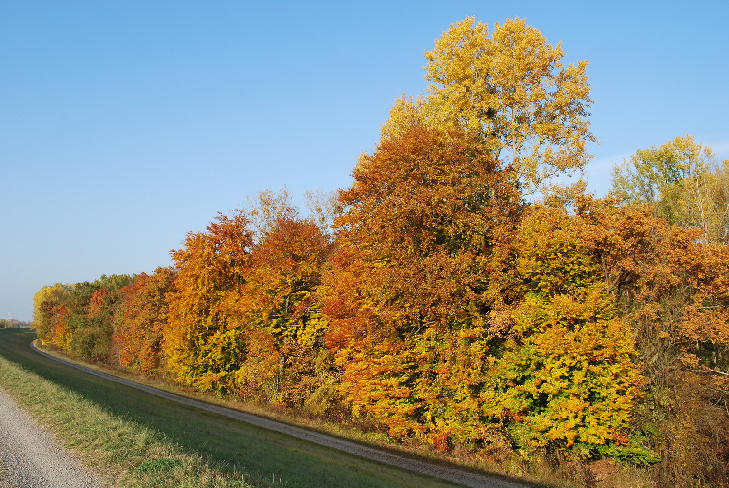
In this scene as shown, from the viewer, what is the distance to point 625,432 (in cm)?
1650

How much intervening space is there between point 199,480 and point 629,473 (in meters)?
16.7

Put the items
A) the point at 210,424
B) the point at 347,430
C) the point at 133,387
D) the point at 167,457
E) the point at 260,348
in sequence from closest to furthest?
the point at 167,457 → the point at 210,424 → the point at 347,430 → the point at 260,348 → the point at 133,387

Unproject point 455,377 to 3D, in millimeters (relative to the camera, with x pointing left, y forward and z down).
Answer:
(-4333, 19688, 6317)

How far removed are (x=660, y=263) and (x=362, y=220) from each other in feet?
47.3

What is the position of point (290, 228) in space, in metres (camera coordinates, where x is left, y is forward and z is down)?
(5.65, 31.81, -1.20)

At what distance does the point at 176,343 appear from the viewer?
34469mm

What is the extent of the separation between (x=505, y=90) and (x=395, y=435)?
2030cm

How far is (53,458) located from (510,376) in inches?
654

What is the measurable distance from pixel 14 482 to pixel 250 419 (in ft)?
62.4

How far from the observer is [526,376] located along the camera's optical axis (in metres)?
19.1

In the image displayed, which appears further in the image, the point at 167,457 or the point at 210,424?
the point at 210,424

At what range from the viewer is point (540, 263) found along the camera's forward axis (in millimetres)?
18719

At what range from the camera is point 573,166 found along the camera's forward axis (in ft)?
75.0

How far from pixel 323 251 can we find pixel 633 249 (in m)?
21.1

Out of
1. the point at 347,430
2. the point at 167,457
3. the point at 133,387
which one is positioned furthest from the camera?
the point at 133,387

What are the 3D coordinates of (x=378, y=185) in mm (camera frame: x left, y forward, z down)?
(-770, 22797, -3192)

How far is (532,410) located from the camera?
18.8 meters

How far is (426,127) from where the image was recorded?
2642 cm

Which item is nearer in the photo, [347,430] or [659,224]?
[659,224]

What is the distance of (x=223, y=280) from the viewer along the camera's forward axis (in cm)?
3609

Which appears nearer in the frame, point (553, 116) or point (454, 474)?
point (454, 474)

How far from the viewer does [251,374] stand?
30.8m
